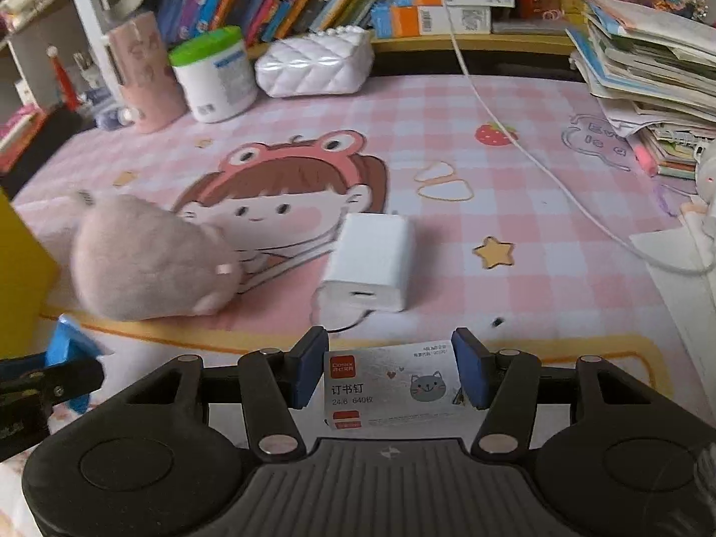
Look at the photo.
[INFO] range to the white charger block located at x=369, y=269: 195 mm.
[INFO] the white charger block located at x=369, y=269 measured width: 44 mm.
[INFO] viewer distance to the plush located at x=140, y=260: 166 mm.
